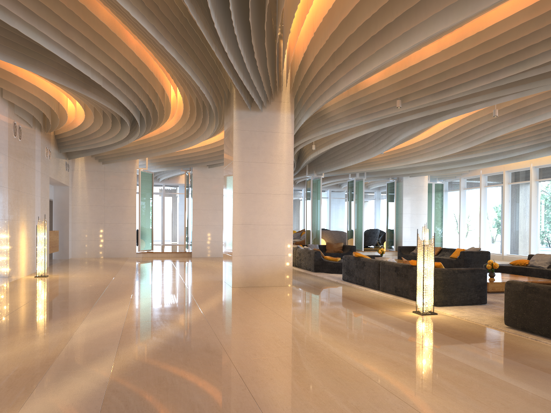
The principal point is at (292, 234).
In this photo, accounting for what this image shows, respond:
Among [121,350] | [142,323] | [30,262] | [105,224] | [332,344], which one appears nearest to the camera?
[121,350]

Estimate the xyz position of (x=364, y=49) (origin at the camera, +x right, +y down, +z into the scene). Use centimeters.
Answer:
(102, -261, 675)

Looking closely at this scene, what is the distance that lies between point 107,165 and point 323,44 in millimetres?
13388

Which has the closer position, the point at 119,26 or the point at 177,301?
the point at 119,26

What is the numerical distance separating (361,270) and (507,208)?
450 inches

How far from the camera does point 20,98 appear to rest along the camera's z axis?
9990mm

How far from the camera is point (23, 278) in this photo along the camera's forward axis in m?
10.7

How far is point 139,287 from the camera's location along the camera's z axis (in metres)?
9.33

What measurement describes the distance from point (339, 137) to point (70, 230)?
1075cm

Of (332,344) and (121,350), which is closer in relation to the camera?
(121,350)

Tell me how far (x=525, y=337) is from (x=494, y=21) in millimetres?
4087

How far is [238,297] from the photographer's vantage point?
817 centimetres

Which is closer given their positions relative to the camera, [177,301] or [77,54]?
[77,54]

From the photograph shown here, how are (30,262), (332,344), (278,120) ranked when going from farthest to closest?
(30,262) > (278,120) > (332,344)

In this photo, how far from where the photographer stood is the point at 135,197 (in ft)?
60.1

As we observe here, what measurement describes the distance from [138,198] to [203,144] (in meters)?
10.8

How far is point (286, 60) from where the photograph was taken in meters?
9.65

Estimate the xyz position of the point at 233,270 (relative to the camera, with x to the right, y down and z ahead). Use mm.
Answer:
(-1155, 718, 9465)

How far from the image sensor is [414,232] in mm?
21429

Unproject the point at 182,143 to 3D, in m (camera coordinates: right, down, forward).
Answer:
(-3.19, -2.63, 13.91)

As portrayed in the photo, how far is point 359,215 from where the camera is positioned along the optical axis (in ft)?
70.1

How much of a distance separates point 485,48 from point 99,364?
6486 mm

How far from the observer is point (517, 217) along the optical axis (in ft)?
59.7
